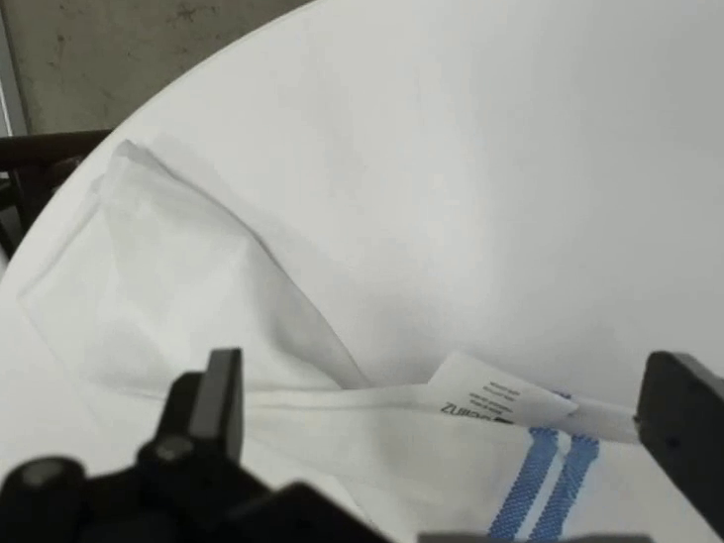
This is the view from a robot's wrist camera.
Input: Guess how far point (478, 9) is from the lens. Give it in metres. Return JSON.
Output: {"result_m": 0.283}
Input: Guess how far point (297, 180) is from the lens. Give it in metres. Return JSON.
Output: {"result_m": 0.331}
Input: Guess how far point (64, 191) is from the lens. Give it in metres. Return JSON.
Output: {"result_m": 0.401}
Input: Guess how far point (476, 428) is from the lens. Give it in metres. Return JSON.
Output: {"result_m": 0.312}
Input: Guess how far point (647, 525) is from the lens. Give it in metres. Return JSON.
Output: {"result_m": 0.289}
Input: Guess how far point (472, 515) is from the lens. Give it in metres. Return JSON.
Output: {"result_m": 0.320}
